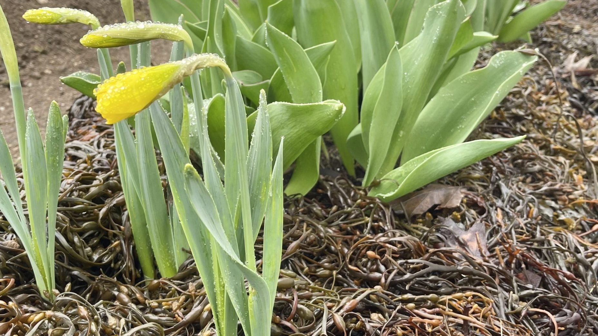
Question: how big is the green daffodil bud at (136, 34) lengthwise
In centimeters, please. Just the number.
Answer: 6.3

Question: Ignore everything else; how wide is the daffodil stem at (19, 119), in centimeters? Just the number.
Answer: 0.7

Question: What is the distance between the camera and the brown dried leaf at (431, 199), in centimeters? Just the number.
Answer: 87.7

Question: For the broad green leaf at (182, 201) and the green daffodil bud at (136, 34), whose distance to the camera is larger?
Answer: broad green leaf

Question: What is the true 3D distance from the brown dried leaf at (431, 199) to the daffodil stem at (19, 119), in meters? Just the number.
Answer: 0.432

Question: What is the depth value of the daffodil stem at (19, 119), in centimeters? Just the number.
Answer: 65.3

